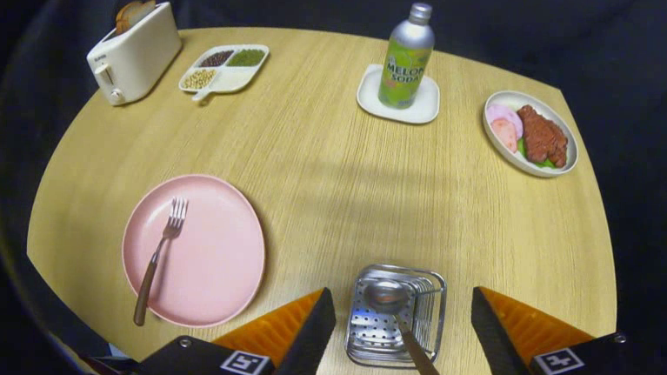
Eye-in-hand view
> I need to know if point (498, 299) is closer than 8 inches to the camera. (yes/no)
Yes
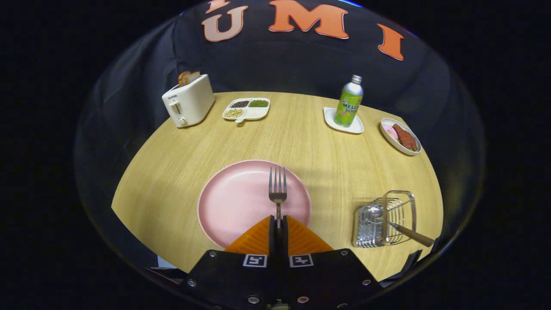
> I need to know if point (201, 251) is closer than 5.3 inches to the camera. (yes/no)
No
